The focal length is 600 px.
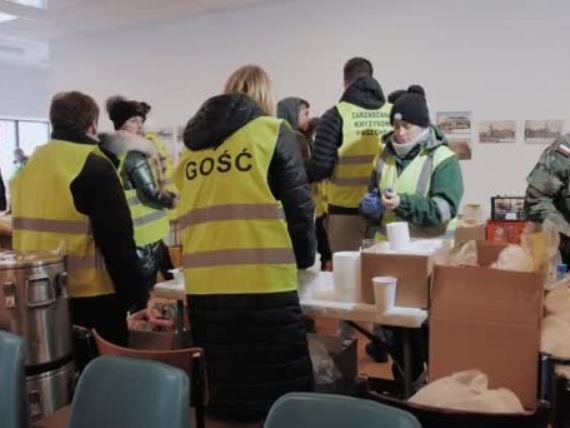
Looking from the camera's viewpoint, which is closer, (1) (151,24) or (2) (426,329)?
(2) (426,329)

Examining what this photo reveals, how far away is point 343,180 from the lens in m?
3.33

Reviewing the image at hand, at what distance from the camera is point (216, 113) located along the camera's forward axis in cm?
188

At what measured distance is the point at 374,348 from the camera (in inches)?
133

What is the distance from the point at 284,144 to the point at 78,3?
4.39 meters

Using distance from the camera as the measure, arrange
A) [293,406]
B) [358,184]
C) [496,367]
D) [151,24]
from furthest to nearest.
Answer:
1. [151,24]
2. [358,184]
3. [496,367]
4. [293,406]

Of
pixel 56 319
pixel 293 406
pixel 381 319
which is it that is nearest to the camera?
pixel 293 406

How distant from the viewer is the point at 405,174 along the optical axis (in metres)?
2.55

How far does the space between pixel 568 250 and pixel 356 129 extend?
137 centimetres

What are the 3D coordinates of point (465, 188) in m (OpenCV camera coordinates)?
(1.43, -0.20, 4.63)

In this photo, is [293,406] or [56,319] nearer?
[293,406]

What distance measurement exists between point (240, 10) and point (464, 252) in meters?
4.40

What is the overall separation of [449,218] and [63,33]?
574 centimetres

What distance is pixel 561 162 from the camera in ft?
7.04

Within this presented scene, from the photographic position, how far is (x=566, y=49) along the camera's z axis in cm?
408

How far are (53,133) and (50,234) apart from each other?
393 millimetres

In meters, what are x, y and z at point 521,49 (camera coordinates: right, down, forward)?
(1.72, -1.19, 4.23)

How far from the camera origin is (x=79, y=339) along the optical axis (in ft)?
7.41

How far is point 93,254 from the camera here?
7.51 ft

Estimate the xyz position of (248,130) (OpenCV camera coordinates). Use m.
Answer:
(-0.11, -0.26, 1.87)

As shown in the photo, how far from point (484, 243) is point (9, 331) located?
5.18ft

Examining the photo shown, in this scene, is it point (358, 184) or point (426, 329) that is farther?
point (358, 184)

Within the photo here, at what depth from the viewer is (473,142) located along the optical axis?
14.9 ft
